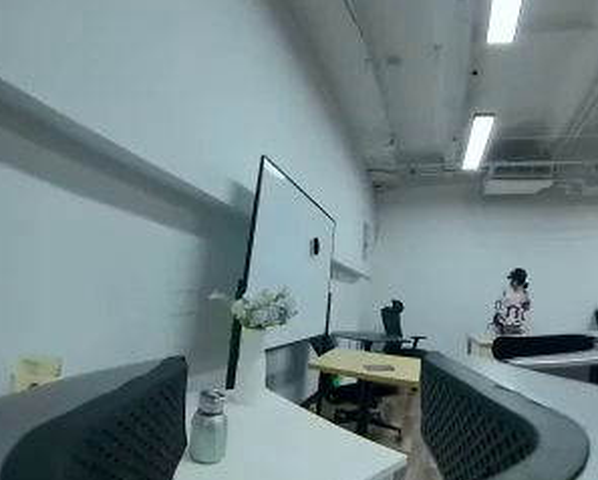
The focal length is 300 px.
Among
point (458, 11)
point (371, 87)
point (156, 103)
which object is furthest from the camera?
point (371, 87)

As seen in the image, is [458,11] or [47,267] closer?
[47,267]

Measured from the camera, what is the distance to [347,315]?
13.204 feet

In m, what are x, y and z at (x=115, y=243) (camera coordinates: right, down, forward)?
(-0.681, 0.023, 1.042)

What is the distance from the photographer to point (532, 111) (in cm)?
303.5

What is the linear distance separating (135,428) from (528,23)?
11.359ft

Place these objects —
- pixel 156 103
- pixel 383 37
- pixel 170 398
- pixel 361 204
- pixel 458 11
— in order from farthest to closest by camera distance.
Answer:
pixel 361 204 → pixel 383 37 → pixel 458 11 → pixel 156 103 → pixel 170 398

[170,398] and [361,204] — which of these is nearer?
[170,398]

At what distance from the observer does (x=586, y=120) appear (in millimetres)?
2730

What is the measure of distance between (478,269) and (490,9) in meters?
3.87

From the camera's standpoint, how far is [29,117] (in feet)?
2.24

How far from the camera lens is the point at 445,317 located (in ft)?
14.42

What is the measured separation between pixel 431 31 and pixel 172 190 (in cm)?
259.0

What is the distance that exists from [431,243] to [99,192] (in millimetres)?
4767

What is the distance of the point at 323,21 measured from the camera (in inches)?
84.02

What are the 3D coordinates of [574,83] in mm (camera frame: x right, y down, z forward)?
(3158, -1697, 2430)

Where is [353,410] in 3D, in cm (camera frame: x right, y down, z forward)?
(45.8, 148.4, 247.2)

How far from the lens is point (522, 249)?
4.13m

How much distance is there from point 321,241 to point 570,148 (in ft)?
13.77

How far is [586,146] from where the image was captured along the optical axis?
3.24 meters

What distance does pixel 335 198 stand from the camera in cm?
304.9

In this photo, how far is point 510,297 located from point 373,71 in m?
3.61
